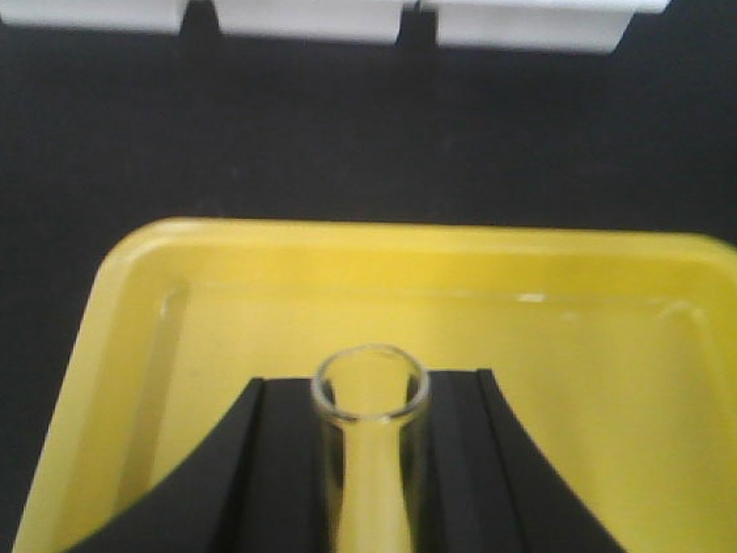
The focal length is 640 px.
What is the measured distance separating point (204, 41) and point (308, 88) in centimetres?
8.8

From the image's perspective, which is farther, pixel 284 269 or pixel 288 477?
pixel 284 269

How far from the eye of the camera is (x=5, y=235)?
35.3cm

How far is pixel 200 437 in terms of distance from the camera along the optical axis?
0.293 metres

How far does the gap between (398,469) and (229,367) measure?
0.229 metres

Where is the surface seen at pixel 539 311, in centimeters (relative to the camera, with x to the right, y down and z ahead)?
(8.9, 1.8, 33.3)

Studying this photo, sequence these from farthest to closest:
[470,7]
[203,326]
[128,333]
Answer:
1. [470,7]
2. [203,326]
3. [128,333]

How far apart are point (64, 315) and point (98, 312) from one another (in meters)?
0.044

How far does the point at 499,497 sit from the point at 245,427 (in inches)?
1.47

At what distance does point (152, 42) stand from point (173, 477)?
42.7cm

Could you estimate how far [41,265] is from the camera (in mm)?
343

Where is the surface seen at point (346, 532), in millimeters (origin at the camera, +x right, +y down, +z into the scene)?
(-3, 40, 101)

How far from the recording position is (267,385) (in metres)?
0.112

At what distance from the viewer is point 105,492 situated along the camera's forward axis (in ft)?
0.888

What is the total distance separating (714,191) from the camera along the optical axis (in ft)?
1.258

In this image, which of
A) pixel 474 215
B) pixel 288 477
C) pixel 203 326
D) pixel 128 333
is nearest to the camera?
pixel 288 477

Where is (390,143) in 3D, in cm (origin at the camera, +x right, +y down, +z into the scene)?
(1.4, -8.3, 39.8)

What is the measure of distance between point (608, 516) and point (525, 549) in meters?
0.239

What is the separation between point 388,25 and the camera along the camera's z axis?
0.444m

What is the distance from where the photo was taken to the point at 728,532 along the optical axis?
281mm

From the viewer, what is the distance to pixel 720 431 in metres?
0.305

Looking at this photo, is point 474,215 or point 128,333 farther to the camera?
point 474,215
